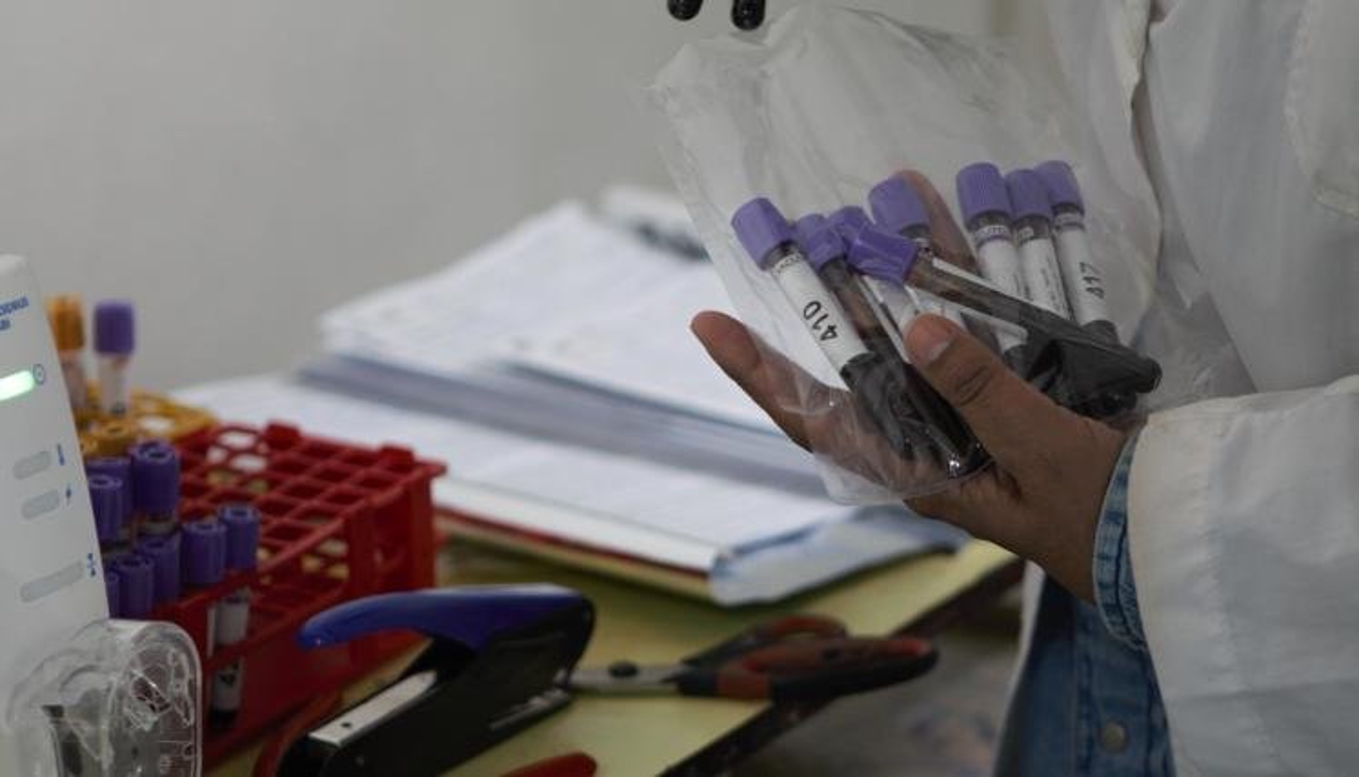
Prompt: What size is the blood collection tube at (x=1017, y=321) along its longest edge?
Response: 3.7 inches

Prompt: how wide is the test tube rack at (x=304, y=559), more than 2 inches? Write 1 for yes and 0 for no.
Response: 1

Prompt: how far away is the scissors at (x=774, y=666) from the camera in this shot
Response: 35.8 inches

